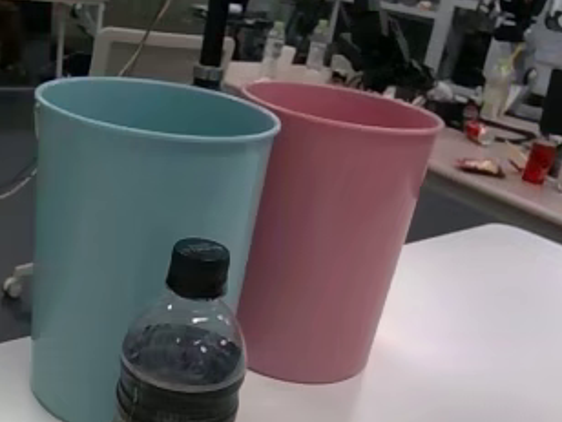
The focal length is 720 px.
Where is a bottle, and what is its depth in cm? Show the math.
Position in the image: (181, 377)
Edge pixels: (116, 390), (236, 407)
Apparent size = sqrt((236 - 116)**2 + (407 - 390)**2) = 121 px
Physical size ~ 6.5 cm
Distance = focal length * physical size / apparent size = 720 * 6.5 / 121 = 38.7 cm
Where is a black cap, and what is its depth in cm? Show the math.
Position in the image: (194, 267)
Edge pixels: (169, 266), (228, 271)
Apparent size = sqrt((228 - 169)**2 + (271 - 266)**2) = 59 px
Physical size ~ 2.9 cm
Distance = focal length * physical size / apparent size = 720 * 2.9 / 59 = 35.4 cm
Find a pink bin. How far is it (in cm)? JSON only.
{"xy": [336, 207], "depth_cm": 53.5}
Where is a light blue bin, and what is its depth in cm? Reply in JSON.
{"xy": [114, 183], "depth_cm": 42.6}
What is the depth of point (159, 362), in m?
0.364
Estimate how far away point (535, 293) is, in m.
0.859
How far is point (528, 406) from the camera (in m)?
0.616
